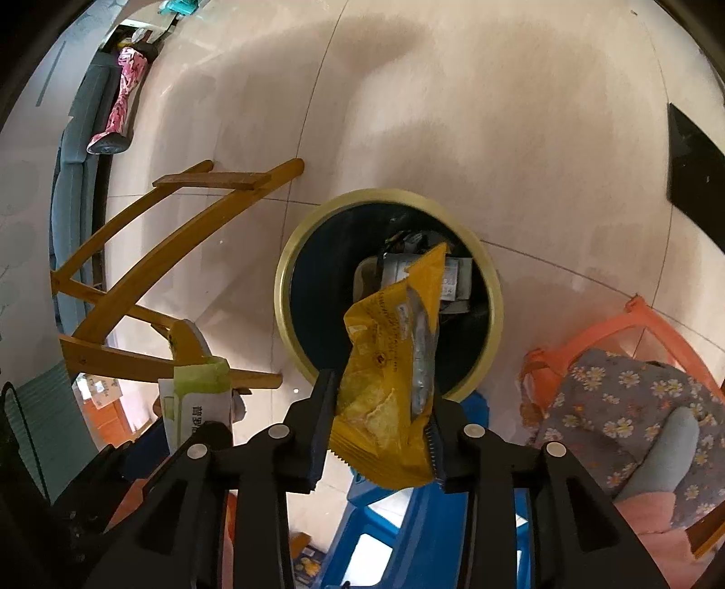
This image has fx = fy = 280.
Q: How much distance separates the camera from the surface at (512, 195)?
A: 45.5 cm from the camera.
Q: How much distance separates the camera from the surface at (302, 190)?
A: 60.6 cm from the camera.
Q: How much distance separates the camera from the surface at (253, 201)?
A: 47.8 cm from the camera.
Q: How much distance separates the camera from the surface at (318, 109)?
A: 53.7 cm from the camera.
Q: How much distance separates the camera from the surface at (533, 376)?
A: 40.8 cm from the camera.
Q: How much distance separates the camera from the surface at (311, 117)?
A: 54.7 cm from the camera.
